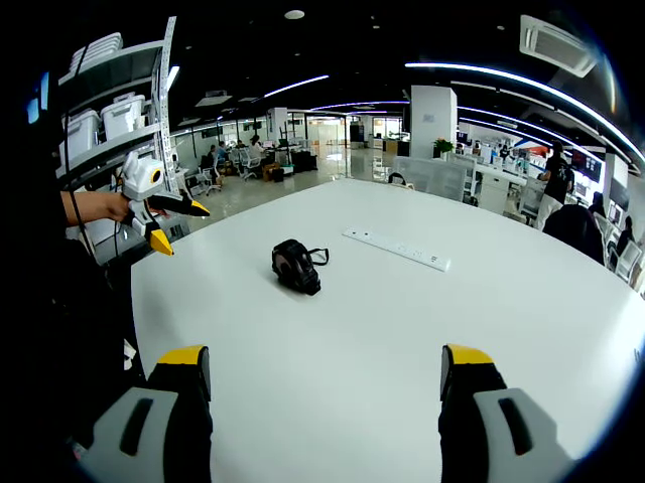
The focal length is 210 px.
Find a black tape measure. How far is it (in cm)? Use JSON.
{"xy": [294, 264], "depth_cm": 37.1}
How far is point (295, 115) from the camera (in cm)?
524.9
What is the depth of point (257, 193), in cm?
370.4
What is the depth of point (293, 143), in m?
5.164
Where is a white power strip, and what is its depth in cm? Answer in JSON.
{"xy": [433, 261], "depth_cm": 45.8}
